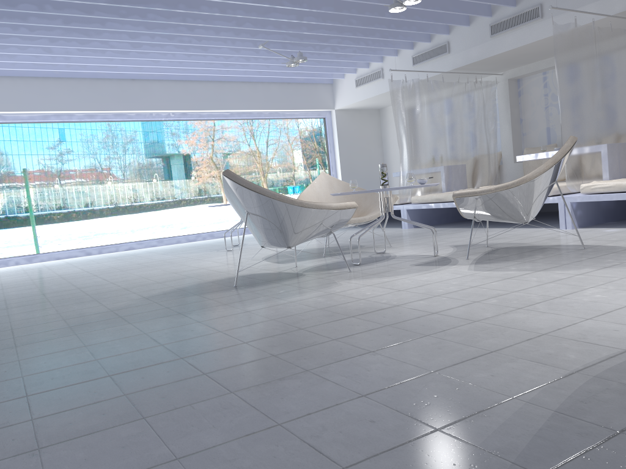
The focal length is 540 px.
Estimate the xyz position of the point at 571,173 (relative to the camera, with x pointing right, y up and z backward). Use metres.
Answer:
(2.33, 0.55, -4.88)

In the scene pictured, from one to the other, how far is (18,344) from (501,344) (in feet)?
6.81

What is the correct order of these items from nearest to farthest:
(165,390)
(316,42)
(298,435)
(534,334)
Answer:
(298,435)
(165,390)
(534,334)
(316,42)

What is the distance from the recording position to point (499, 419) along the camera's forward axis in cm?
121

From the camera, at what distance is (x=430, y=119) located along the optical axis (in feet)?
23.0

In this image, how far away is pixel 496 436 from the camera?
3.72 ft

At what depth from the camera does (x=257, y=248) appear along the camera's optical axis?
6098mm

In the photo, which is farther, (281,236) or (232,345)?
(281,236)

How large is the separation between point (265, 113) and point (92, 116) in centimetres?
272

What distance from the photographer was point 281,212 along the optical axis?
3.38m

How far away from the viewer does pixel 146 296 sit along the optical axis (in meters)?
3.47

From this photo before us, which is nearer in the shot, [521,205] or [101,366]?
[101,366]

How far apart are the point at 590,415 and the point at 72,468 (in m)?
1.13

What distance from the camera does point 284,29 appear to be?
6266 millimetres

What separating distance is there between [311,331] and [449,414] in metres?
0.95

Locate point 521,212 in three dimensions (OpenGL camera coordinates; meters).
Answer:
(1.36, 0.15, -3.54)

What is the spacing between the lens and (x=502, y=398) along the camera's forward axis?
132cm

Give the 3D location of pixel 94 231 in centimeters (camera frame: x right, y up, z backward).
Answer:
(-372, 6, -922)

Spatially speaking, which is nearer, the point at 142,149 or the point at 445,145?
the point at 445,145

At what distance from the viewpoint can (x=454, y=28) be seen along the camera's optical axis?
7.04 metres

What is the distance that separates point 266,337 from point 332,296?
0.77 m

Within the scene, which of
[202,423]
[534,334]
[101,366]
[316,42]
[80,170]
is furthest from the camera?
[80,170]

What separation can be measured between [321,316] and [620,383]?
1.29 meters
